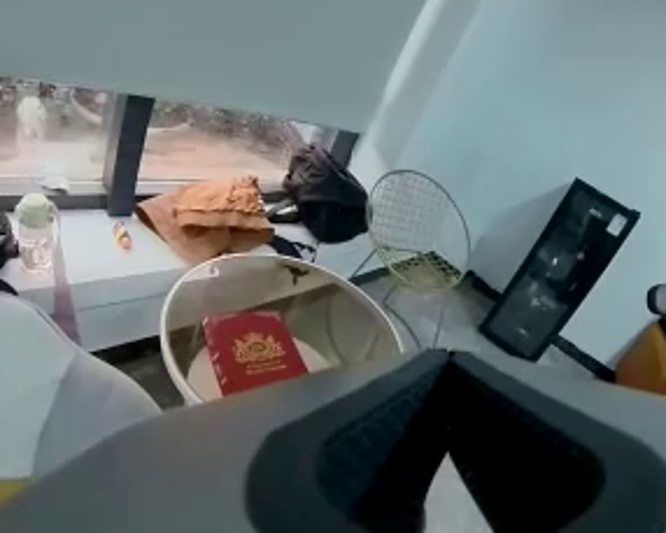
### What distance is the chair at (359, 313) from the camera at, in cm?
Around 111.8cm

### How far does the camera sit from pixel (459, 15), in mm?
Around 1064mm

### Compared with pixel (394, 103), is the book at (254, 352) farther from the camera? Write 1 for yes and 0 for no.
0

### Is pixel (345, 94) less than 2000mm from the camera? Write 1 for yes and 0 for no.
1

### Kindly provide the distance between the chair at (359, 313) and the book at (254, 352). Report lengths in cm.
Around 44.0cm

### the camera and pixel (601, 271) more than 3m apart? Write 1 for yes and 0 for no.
0

